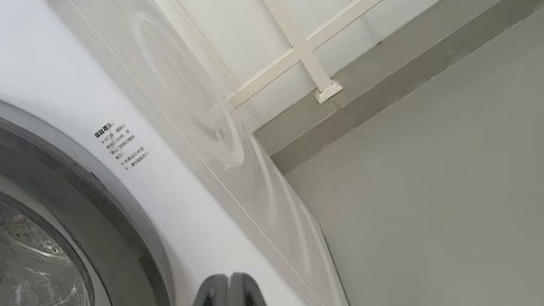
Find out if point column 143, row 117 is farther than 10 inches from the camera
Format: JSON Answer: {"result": true}
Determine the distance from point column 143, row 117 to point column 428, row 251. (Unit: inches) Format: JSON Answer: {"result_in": 22.9}
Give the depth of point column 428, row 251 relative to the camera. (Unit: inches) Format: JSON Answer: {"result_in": 31.1}
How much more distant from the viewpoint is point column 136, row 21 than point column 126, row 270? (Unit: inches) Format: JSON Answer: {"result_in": 5.8}
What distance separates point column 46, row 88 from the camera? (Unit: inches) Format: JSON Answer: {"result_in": 15.5}
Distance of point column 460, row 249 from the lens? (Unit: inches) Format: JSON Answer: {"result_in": 29.6}
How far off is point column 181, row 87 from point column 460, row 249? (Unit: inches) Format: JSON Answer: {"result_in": 20.4}
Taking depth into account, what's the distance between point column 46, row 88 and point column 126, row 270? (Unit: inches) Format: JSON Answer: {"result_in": 7.4}
